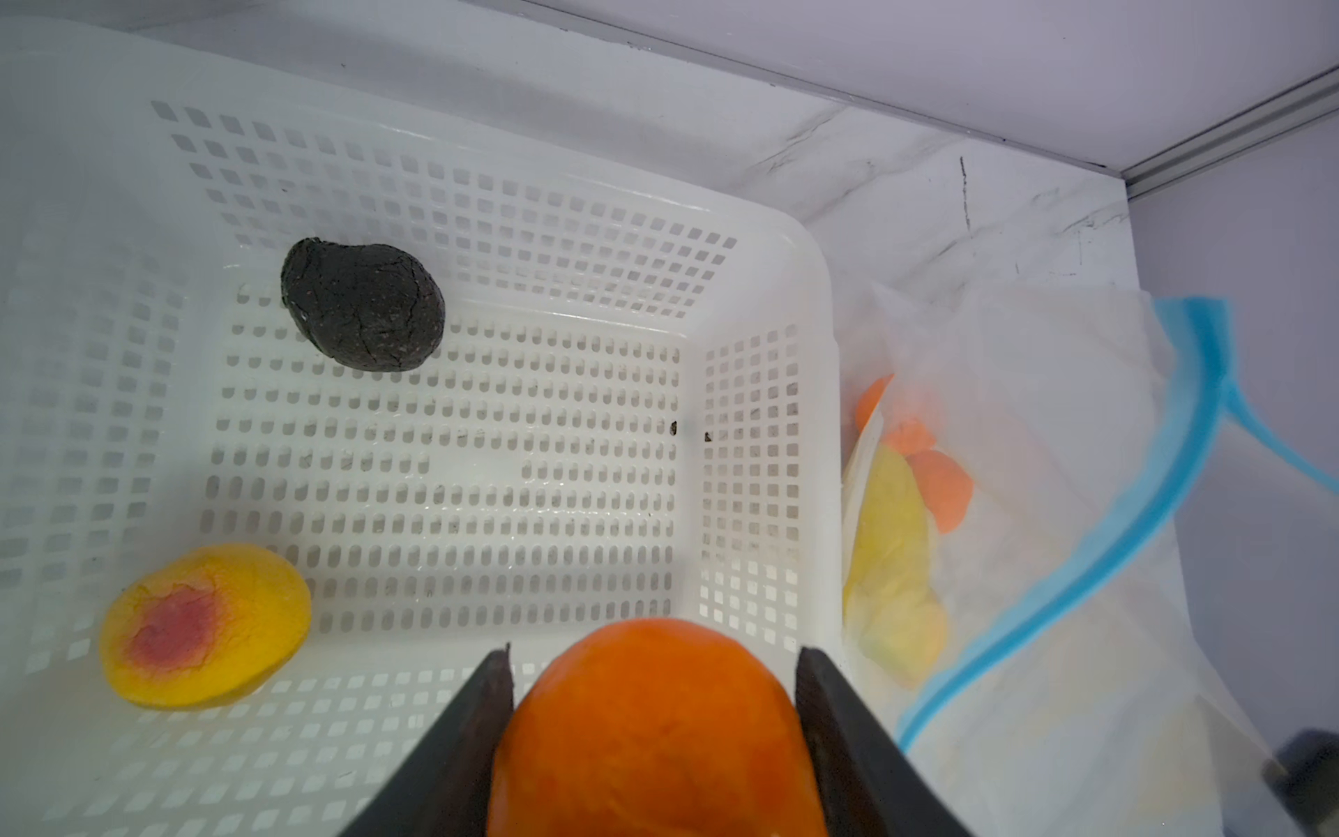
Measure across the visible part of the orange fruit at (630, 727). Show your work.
True size ≈ 5.0 cm
Edge pixels: (508, 727), (800, 727)
Size in the image = 800 - 508 = 292 px
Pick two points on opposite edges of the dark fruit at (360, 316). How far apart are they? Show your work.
True size ≈ 5.8 cm
Edge pixels: (355, 368), (368, 245)
Size in the image = √((368 - 355)² + (368 - 245)²) = 124 px
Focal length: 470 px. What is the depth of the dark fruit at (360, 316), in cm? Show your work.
Distance from the camera = focal length · true size / size in the image = 470 · 5.8 / 124 = 22.0 cm
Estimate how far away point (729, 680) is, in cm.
8.0
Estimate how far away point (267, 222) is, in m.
0.24
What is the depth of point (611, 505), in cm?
30.6
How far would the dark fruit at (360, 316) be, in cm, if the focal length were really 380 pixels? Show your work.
Distance from the camera = focal length · true size / size in the image = 380 · 5.8 / 124 = 17.8 cm
